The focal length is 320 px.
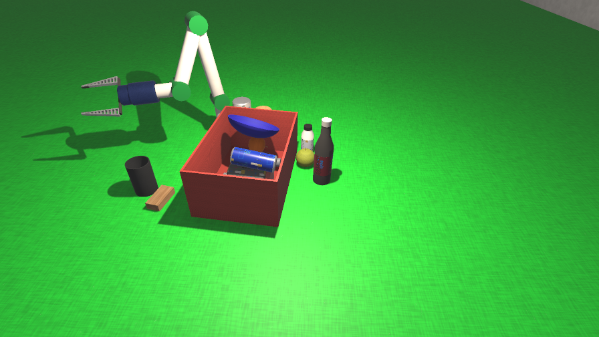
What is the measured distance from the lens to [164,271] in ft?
2.595

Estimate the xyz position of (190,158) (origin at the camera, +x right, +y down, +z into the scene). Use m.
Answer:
(-0.302, -0.029, 0.882)

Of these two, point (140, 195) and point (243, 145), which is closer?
point (140, 195)

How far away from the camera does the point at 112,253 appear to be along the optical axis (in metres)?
0.831

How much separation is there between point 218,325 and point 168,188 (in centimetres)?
47.3

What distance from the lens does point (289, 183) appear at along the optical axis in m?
1.069

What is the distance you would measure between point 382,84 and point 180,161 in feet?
3.765

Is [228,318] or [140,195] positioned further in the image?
[140,195]

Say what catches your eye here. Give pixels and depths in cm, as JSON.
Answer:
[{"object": "bottle", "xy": [307, 137], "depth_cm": 114.3}, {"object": "block", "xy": [160, 198], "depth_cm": 96.2}, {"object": "can", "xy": [253, 159], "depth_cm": 93.8}]

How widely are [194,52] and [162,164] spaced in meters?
0.403

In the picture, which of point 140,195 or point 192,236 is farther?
point 140,195

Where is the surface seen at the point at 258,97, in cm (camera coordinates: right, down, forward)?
(-20.3, -34.8, 157.5)

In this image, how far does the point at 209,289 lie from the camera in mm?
756

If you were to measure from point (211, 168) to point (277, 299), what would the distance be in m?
0.489

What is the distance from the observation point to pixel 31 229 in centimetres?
88.5

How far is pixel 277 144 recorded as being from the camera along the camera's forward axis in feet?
3.920

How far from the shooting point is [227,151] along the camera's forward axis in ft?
3.903

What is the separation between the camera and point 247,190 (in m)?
0.845
